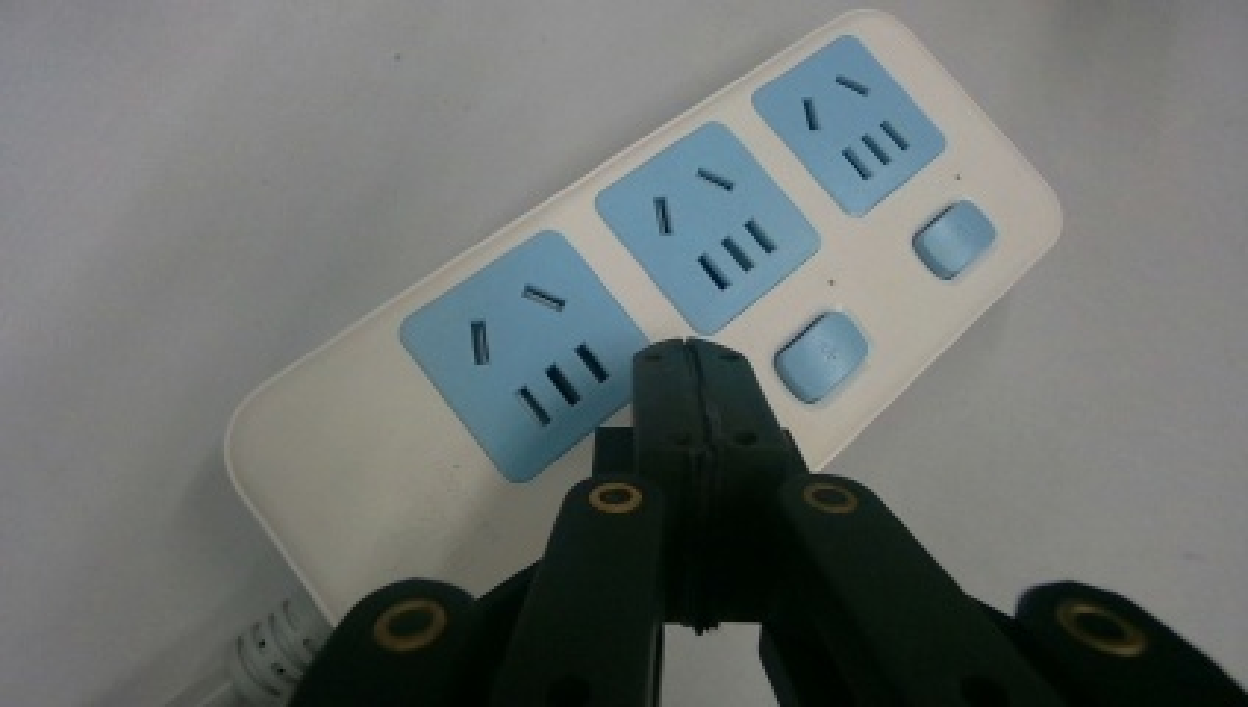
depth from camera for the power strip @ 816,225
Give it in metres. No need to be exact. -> 0.13 metres
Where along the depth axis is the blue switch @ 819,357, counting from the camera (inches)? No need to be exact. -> 5 inches
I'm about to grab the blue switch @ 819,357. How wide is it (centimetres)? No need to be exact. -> 1 centimetre
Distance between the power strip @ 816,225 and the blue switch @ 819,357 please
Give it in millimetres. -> 28 millimetres
